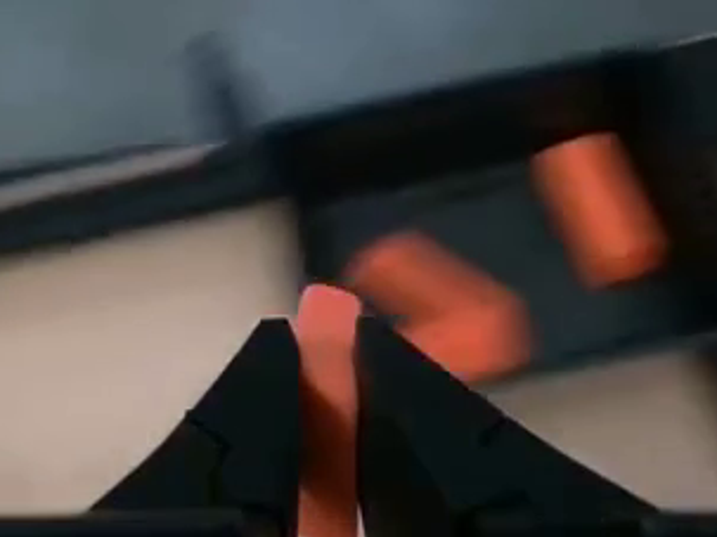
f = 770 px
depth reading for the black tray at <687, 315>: 0.31 m.
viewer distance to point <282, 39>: 1.32 m.
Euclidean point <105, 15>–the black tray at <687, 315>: 1.31 m.
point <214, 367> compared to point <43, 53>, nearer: Point <214, 367>.
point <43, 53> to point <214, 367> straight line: 1.24 m.
